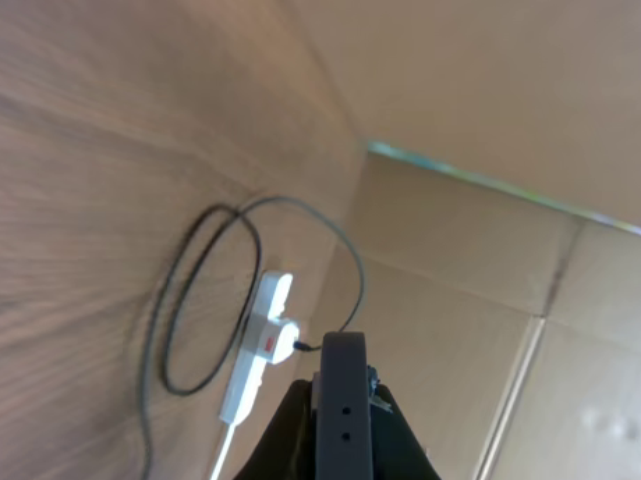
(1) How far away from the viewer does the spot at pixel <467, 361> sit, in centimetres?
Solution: That's 88.9 centimetres.
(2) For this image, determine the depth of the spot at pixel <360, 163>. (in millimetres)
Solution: Depth: 894 millimetres.
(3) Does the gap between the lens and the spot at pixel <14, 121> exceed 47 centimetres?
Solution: No.
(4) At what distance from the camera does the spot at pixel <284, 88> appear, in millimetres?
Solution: Maybe 445 millimetres.
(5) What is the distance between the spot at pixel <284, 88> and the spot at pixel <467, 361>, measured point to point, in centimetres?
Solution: 67.7 centimetres or so.
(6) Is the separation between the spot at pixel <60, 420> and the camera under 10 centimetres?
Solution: No.
